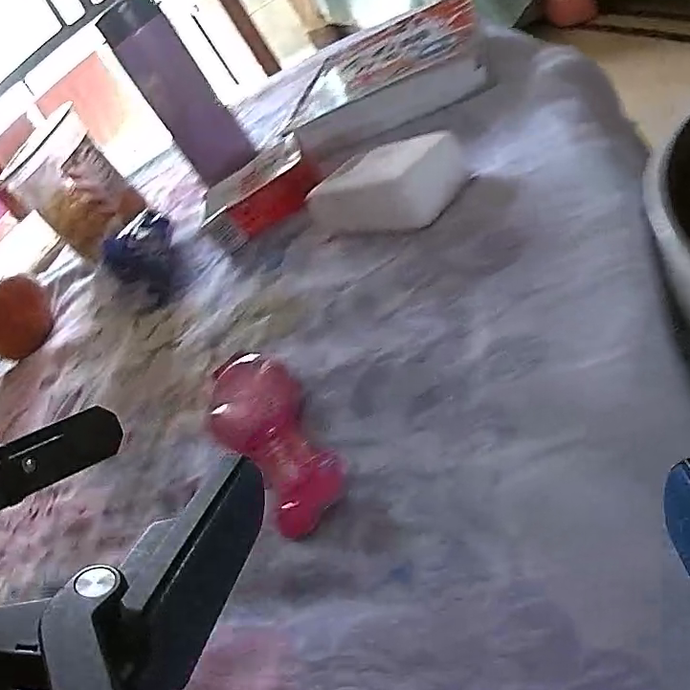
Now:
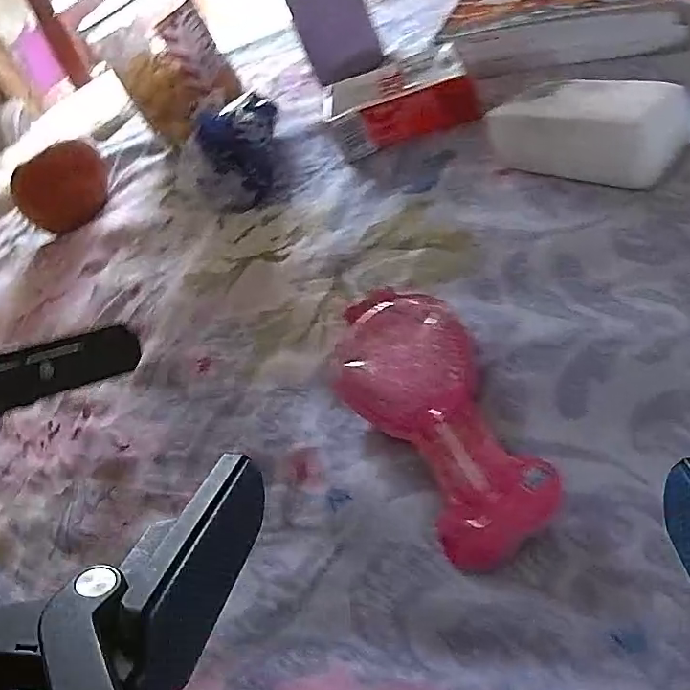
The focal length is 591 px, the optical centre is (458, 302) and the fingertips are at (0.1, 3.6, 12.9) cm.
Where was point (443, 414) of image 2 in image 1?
[274, 432]
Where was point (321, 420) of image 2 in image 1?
[207, 457]
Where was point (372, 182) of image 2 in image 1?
[241, 268]
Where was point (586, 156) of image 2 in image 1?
[375, 214]
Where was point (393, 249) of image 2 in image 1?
[251, 319]
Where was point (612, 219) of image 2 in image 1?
[397, 259]
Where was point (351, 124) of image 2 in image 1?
[222, 223]
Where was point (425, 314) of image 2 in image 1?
[261, 363]
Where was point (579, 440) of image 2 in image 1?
[367, 433]
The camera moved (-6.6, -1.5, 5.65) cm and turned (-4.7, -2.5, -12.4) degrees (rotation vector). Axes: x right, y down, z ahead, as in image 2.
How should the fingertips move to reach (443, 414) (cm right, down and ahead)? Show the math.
In image 1: (274, 432)
Lens distortion: too large to triangulate
Depth ≈ 16.8 cm
Right of the camera = (x - centre x) · depth / focal length = (443 - 458) · 16.8 / 591 = -0.4 cm
Down from the camera = (y - centre y) · depth / focal length = (414 - 302) · 16.8 / 591 = 3.2 cm
Offset = (right, down, depth) - fingertips = (-0.4, 3.2, 16.8) - (0.1, 3.6, 12.9) = (-0.5, -0.4, 3.9) cm
If I closed now, would that point be between the fingertips? no
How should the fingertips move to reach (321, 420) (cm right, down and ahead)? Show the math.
In image 1: (207, 457)
Lens distortion: too large to triangulate
Depth ≈ 19.2 cm
Right of the camera ≈ -4.6 cm
Down from the camera ≈ 4.0 cm
Offset = (right, down, depth) - fingertips = (-4.6, 4.0, 19.2) - (0.1, 3.6, 12.9) = (-4.7, 0.4, 6.3) cm
If I closed now, would that point be between the fingertips? no
